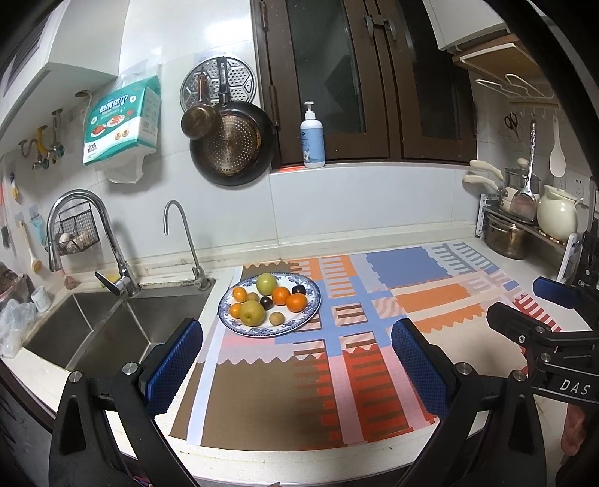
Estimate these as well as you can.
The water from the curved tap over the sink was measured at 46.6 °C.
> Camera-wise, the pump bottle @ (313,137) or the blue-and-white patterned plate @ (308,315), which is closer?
The blue-and-white patterned plate
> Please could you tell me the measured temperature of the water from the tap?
The water from the tap was measured at 46.6 °C.
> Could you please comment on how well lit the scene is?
The scene is brightly and fairly evenly lit.
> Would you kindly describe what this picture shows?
A kitchen counter with a plate of fruit on a colourful mat, a sink to the left, pans hanging on the wall, and black gripper parts in the foreground.
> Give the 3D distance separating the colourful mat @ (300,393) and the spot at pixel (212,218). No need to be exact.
0.51 metres
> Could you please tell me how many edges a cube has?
Twelve edges
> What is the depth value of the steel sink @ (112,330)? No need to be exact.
0.43 metres
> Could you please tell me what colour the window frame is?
Dark brown
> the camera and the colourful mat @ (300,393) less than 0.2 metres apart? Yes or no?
No
